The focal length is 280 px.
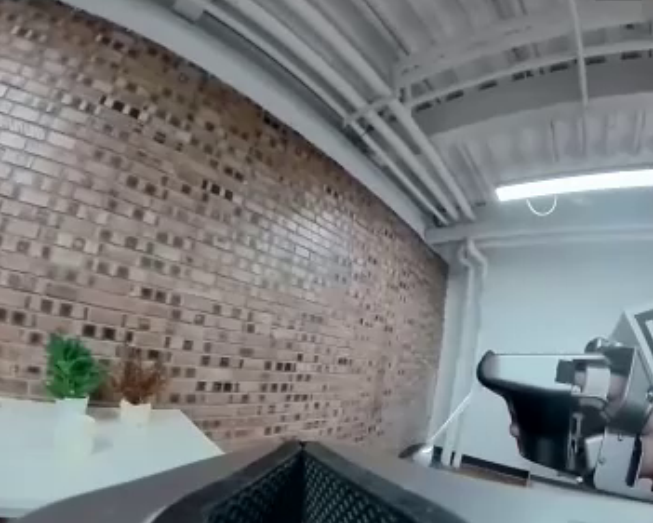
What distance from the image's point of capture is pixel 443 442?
104.96 inches

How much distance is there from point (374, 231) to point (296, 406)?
1.428m

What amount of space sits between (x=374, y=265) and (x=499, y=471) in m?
2.443

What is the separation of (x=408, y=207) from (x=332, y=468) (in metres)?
2.805

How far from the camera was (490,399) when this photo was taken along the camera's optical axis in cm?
251.0

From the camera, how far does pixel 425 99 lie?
1651mm

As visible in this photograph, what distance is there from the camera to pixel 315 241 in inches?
67.58

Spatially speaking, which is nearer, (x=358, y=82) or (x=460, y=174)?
(x=358, y=82)

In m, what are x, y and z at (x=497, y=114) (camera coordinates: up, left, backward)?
(1.045, -1.183, -1.768)

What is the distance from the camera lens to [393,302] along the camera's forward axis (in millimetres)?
2356

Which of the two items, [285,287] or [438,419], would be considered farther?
[438,419]

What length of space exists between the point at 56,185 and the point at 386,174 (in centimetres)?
228.5

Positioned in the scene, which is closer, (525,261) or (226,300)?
(226,300)

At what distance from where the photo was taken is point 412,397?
255.4 centimetres

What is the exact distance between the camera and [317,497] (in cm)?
7.9

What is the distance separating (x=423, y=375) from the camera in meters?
2.752

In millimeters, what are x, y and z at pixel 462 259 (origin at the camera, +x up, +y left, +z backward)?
(51, -1489, -2997)

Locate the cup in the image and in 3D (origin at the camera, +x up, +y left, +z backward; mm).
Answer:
(75, 440), at (-419, 617, -439)
